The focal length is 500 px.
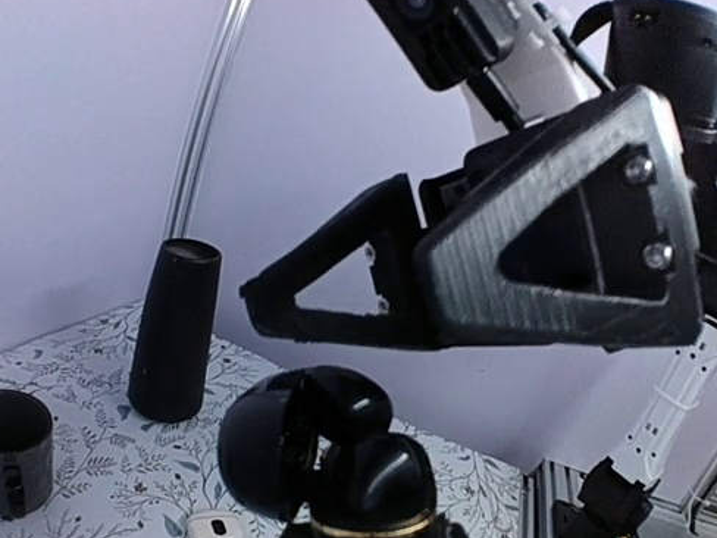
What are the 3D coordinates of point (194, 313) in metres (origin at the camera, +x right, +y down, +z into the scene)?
(-0.182, 0.049, 0.534)

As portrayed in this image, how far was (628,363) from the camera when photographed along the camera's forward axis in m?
0.681

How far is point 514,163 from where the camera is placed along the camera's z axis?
0.321 ft

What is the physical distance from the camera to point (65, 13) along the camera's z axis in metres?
0.475

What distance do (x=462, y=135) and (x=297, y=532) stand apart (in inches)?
27.20

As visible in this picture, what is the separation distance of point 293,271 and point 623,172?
0.098 metres

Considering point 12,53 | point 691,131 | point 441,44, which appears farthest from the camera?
point 12,53

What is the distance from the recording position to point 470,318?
8.4 cm

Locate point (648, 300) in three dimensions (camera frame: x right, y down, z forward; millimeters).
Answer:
(66, 7, 101)

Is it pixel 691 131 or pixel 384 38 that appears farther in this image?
pixel 384 38

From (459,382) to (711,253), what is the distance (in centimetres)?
58.8

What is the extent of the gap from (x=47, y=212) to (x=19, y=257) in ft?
0.232

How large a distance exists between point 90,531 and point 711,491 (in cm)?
89.9

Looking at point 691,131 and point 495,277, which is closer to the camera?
point 495,277

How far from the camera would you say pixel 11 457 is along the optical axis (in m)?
0.317

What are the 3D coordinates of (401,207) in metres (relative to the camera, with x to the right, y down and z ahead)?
(0.016, -0.022, 0.183)

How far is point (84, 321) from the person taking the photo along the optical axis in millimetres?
710

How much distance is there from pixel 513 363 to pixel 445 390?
11.7 cm

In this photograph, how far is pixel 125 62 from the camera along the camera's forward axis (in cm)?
60.8

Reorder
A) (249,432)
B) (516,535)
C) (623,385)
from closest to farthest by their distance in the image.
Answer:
1. (249,432)
2. (516,535)
3. (623,385)

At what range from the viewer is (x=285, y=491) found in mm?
73

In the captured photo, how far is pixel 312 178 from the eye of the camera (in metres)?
0.785

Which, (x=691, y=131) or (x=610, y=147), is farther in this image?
(x=691, y=131)
